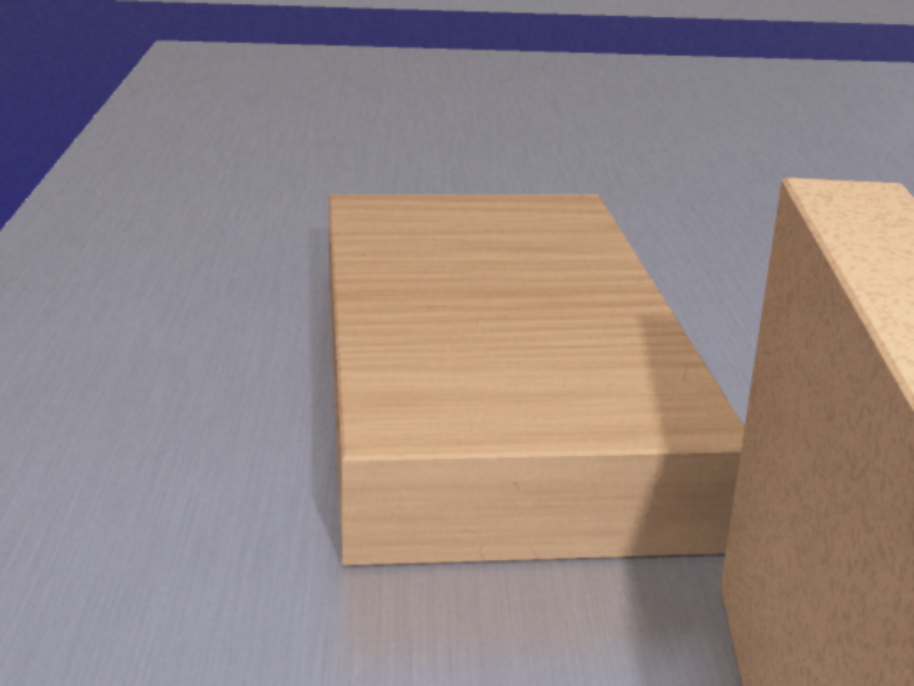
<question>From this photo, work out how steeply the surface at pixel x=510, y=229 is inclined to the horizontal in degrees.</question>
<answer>0 deg</answer>
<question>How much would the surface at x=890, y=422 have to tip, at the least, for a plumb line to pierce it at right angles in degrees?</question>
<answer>90 deg</answer>
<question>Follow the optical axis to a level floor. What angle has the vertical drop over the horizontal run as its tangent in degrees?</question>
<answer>25 deg</answer>
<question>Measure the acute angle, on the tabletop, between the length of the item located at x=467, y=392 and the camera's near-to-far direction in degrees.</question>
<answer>7 deg</answer>
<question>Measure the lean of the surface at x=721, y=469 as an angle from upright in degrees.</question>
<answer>0 deg</answer>
